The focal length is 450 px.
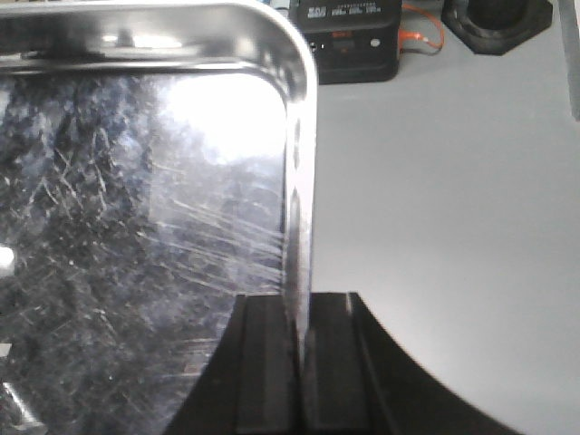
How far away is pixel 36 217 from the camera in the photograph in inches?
6.29

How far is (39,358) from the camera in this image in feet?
0.500

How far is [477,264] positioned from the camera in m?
1.009

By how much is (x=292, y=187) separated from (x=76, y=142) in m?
0.076

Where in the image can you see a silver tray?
(136,200)

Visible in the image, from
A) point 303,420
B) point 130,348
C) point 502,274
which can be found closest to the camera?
point 303,420

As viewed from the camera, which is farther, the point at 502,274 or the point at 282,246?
the point at 502,274

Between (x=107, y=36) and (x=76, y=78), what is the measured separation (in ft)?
0.063

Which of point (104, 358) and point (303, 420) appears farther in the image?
point (104, 358)

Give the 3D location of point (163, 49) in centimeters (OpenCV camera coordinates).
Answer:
(-4.4, -5.3, 15.4)

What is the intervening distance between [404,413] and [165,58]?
0.133 metres

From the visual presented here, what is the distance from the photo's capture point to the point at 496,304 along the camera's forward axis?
995mm

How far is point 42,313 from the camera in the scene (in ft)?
0.506

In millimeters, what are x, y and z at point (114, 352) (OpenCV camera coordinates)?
(-58, 48, 148)

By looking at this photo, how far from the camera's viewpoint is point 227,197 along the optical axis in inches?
5.95

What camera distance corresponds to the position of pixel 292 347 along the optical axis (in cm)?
9.1

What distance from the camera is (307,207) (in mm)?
140

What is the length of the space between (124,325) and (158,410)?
0.030 meters
